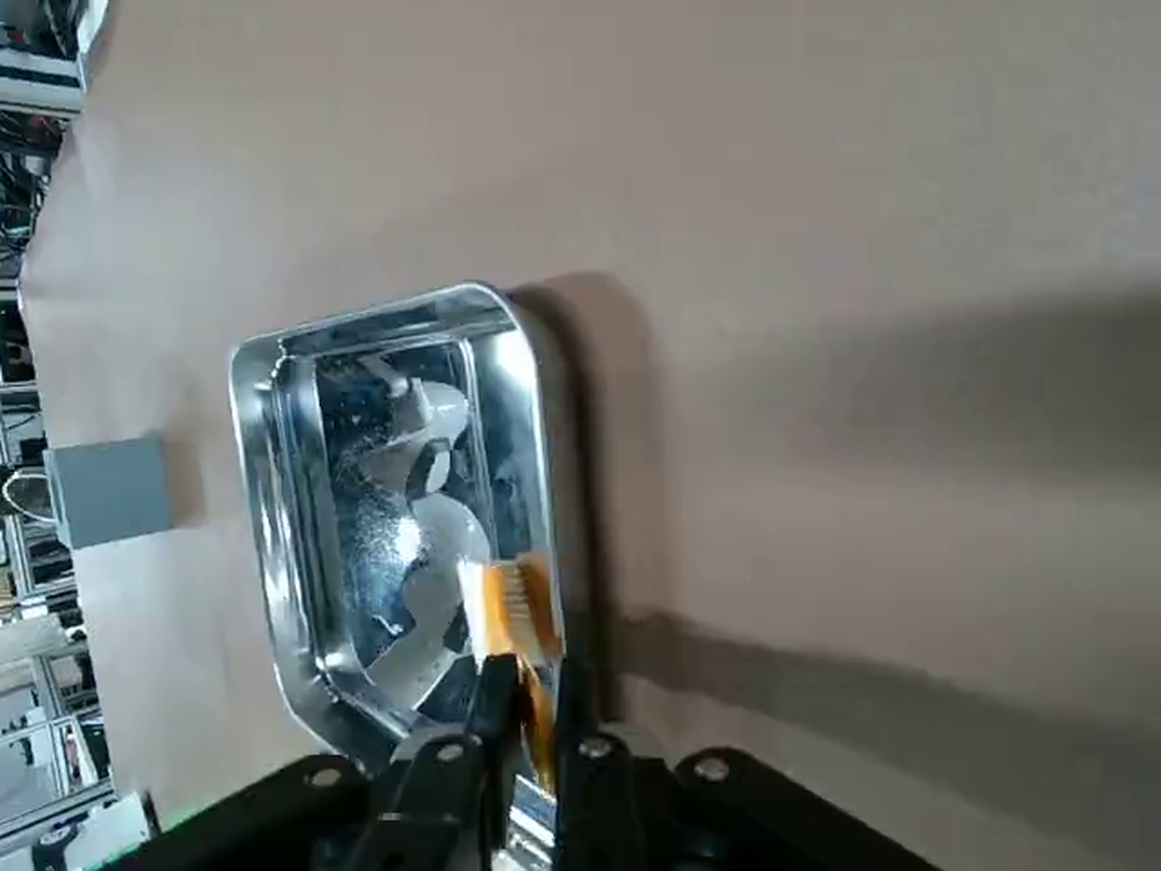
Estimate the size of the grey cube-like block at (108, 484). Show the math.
True size: about 8.8 cm
Opposite edges: (101, 442), (117, 539)
Apparent size = sqrt((117 - 101)^2 + (539 - 442)^2) = 98 px
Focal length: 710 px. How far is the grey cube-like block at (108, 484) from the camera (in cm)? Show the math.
Distance = focal length * true size / apparent size = 710 * 8.8 / 98 = 63.8 cm
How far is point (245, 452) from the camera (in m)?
0.373
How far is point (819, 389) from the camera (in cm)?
14.5
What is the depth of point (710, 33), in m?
0.152
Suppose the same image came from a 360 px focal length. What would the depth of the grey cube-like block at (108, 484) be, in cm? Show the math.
Distance = focal length * true size / apparent size = 360 * 8.8 / 98 = 32.3 cm
